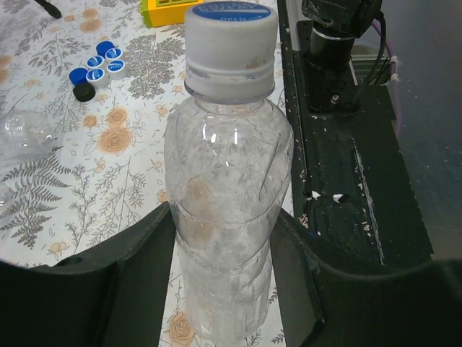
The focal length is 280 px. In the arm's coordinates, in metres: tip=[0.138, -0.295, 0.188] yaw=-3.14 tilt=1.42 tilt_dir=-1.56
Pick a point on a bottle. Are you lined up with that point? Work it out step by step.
Bottle: pixel (228, 150)
Spot straight below the gripper: (222, 210)
Gap right in the picture: about 0.006 m
Gap up in the picture: about 0.000 m
Picture right, in the arm's axes = (cos(yaw), sin(yaw)) = (cos(-3.14), sin(-3.14)) = (-1.000, -0.002)
Picture up, in the arm's axes = (-sin(yaw), cos(yaw)) = (0.002, -1.000)
Move = gap right * picture right + gap up * picture up = 0.006 * (-1.000, -0.002) + 0.000 * (0.002, -1.000) = (-0.006, 0.000) m
New position = tip + move = (0.138, -0.295) + (-0.006, 0.000) = (0.132, -0.295) m
Length of the move = sqrt((-0.006)^2 + 0.000^2) = 0.006 m
Lined up (within 0.02 m)? 0.006 < 0.02, so yes
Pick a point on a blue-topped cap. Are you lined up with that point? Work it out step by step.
Blue-topped cap: pixel (103, 46)
Spot straight below the gripper: (222, 210)
Gap right in the picture: about -0.212 m
Gap up in the picture: about 0.364 m
Picture right, in the arm's axes = (cos(yaw), sin(yaw)) = (cos(-3.14), sin(-3.14)) = (-1.000, -0.002)
Picture up, in the arm's axes = (-sin(yaw), cos(yaw)) = (0.002, -1.000)
Move = gap right * picture right + gap up * picture up = -0.212 * (-1.000, -0.002) + 0.364 * (0.002, -1.000) = (0.213, -0.364) m
New position = tip + move = (0.138, -0.295) + (0.213, -0.364) = (0.351, -0.659) m
Length of the move = sqrt(0.213^2 + (-0.364)^2) = 0.422 m
Lined up (within 0.02 m)? 0.422 >= 0.02, so no
